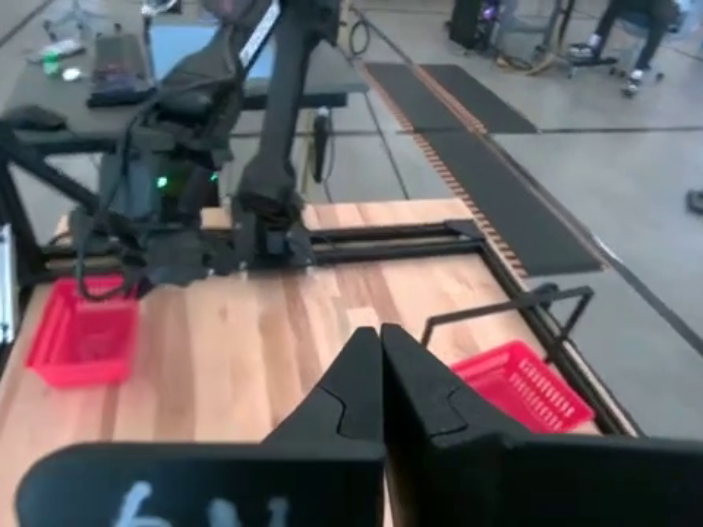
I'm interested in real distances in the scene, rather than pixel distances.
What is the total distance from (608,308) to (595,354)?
32.8 cm

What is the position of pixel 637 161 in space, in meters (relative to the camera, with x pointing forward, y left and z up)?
(3.349, -1.952, 0.696)

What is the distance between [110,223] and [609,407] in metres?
0.636

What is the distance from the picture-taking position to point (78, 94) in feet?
3.487

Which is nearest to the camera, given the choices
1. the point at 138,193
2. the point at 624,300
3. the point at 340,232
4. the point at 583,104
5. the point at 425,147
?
the point at 138,193

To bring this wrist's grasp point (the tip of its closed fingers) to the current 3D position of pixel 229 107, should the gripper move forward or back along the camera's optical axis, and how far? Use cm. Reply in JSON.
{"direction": "forward", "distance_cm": 36.2}

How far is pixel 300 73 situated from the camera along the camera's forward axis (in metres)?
0.644

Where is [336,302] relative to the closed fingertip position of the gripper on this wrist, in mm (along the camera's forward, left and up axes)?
(623, 30, -41)

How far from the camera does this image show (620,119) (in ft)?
12.933

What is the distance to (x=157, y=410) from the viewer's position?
553mm

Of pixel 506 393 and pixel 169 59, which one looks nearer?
pixel 506 393

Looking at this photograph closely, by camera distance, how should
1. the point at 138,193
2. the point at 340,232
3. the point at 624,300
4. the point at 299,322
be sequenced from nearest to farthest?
the point at 138,193 → the point at 299,322 → the point at 340,232 → the point at 624,300

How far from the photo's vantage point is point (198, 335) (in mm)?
649

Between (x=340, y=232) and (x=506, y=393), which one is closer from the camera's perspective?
(x=506, y=393)

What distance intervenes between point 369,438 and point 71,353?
2.167ft

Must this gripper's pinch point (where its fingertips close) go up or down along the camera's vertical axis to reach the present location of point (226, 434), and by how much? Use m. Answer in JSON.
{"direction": "down", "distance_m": 0.179}

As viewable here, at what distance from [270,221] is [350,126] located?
2.696m

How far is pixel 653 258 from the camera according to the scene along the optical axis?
246.1cm

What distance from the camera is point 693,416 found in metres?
1.713

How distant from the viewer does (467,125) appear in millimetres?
3529

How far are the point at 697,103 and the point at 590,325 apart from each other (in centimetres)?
362.8

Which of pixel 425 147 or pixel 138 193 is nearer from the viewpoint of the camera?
pixel 138 193

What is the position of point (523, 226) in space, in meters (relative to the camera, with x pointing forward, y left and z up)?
(2.557, -0.900, 0.196)

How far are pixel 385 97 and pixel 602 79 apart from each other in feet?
7.959

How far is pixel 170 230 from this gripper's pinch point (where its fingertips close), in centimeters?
42.9

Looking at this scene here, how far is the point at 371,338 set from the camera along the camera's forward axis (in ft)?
0.317

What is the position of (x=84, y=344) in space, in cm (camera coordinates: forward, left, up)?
(61.8, 36.2, -11.0)
